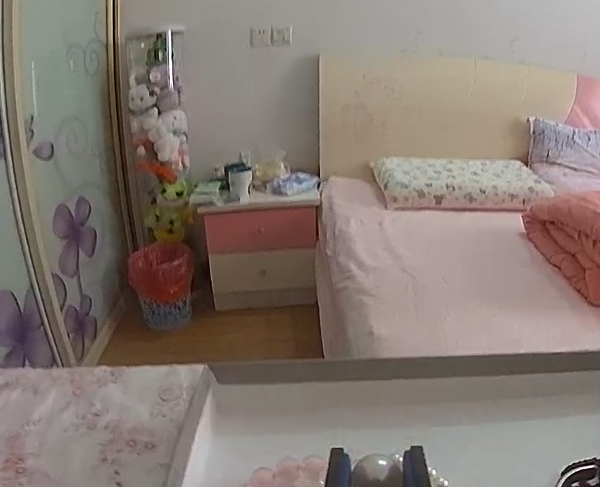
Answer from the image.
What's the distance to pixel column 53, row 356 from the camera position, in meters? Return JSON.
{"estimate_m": 1.416}
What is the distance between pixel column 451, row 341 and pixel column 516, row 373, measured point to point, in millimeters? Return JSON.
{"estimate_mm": 662}
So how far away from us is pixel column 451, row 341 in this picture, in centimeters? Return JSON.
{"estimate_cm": 90.4}
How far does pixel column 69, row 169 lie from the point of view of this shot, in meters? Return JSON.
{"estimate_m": 1.594}
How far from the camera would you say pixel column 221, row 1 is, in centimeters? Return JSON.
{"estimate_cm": 191.3}
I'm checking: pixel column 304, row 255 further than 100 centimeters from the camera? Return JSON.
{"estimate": true}
